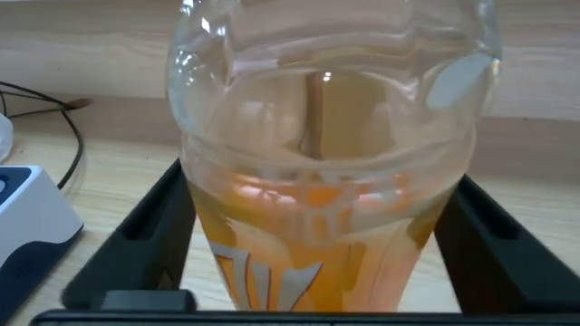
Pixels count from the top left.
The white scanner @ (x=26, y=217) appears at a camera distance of 20.6 cm.
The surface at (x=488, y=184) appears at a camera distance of 28.7 cm.
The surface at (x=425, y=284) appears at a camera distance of 20.8 cm.
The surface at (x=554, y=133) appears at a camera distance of 34.9 cm.
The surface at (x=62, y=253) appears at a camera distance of 23.2 cm.
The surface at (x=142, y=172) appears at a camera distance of 33.0 cm.
